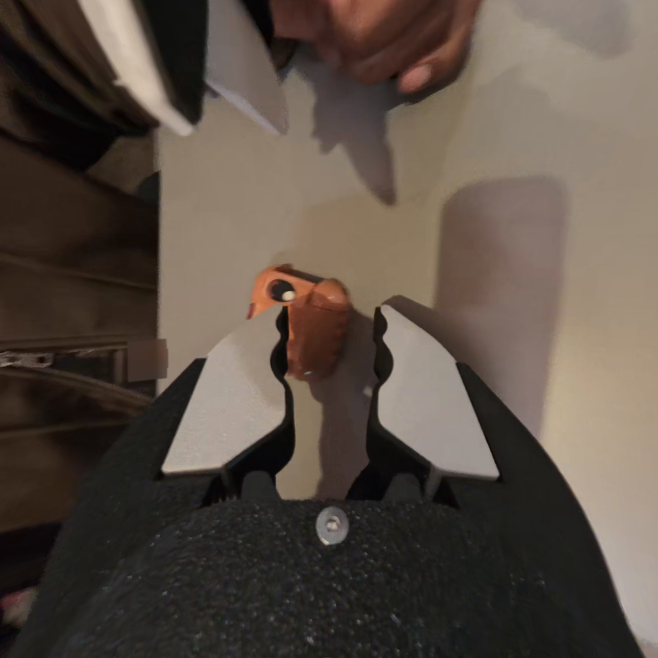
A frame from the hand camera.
depth of the point at 216,420: 0.073 m
the point at 643,466 camera distance: 0.103 m
viewer distance to the point at 632,438: 0.105 m
